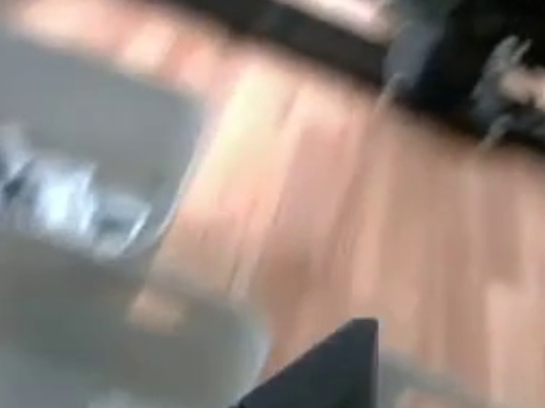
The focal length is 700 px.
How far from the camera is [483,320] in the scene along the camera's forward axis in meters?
0.478

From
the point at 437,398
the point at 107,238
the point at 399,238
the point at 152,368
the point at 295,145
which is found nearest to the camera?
the point at 437,398

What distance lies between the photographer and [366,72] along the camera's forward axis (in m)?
0.665

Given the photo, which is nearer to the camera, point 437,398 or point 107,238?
point 437,398

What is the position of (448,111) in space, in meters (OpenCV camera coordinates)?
(0.168, -0.090, 0.659)

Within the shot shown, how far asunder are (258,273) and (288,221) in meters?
0.058

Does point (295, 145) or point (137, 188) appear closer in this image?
point (137, 188)

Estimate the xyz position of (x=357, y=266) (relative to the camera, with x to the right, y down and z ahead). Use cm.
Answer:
(5.9, 4.3, 48.3)

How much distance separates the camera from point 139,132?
0.451 m

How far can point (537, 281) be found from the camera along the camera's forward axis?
0.527 meters

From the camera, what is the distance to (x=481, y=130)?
2.149ft

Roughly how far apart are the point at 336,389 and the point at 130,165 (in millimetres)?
398

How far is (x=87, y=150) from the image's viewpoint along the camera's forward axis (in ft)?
1.524

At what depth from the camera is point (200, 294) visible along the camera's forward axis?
325 mm

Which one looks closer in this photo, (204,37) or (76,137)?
(76,137)

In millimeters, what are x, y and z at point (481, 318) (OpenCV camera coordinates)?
(147, 81, 478)

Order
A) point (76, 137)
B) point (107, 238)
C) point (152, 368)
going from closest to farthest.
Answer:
point (152, 368) < point (107, 238) < point (76, 137)

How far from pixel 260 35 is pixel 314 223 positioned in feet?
0.770

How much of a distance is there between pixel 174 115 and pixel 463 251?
0.784ft

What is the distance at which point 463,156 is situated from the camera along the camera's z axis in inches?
24.81

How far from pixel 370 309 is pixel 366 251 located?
0.177 feet

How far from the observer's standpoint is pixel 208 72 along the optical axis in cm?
60.3

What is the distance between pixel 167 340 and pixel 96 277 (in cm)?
4.3
